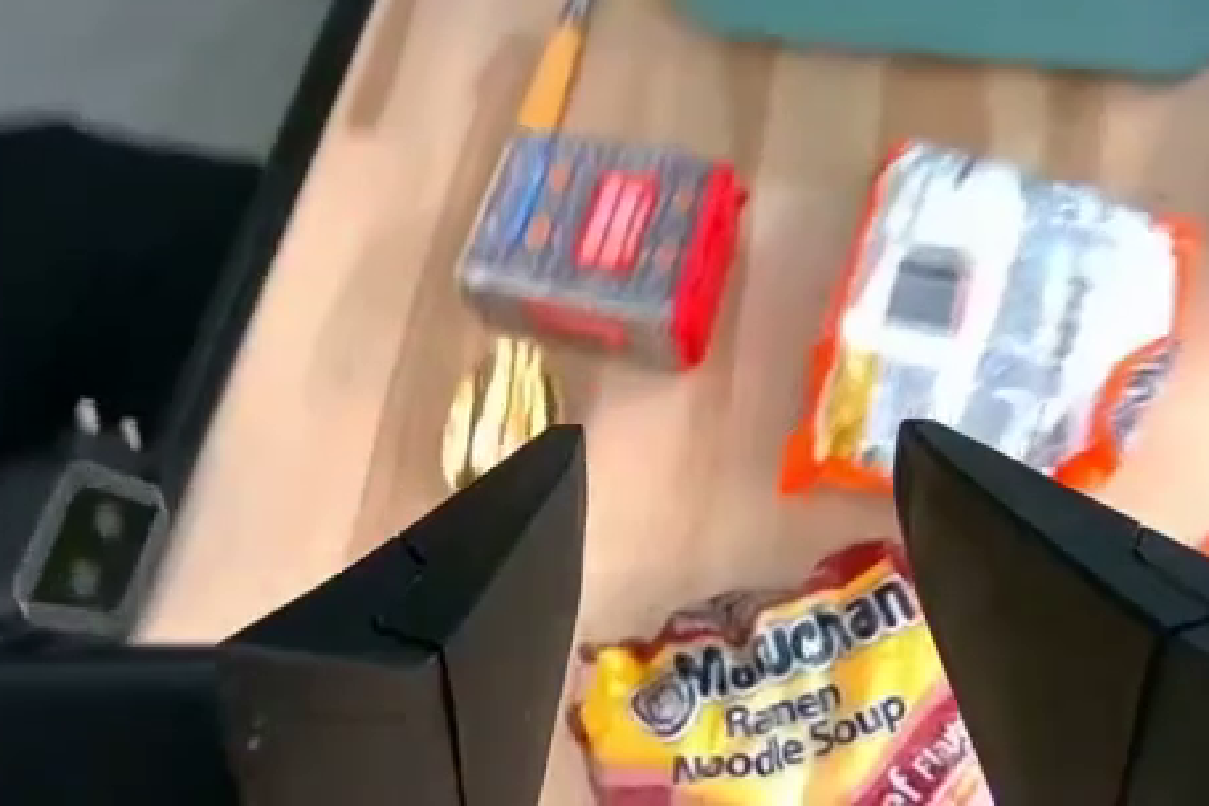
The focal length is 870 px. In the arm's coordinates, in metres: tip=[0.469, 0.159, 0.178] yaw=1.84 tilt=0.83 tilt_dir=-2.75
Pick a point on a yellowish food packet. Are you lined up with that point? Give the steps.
Yellowish food packet: at (778, 703)
Spot straight below the gripper: (784, 625)
Error right in the image ≈ -0.002 m
Error up in the image ≈ -0.020 m
Image right, in the arm's axes = (cos(yaw), sin(yaw)) = (cos(1.84), sin(1.84)) = (-0.266, 0.964)
Image up, in the arm's axes = (-sin(yaw), cos(yaw)) = (-0.964, -0.266)
Move = error right · image right + error up · image up = -0.002 · (-0.266, 0.964) + (-0.020) · (-0.964, -0.266) = (0.020, 0.003) m
Goal = tip + move = (0.469, 0.159) + (0.020, 0.003) = (0.489, 0.162) m
Length of the move = √(0.020² + 0.003²) = 0.02022 m
Lined up (within 0.02 m)? 0.02022 ≥ 0.02, so no
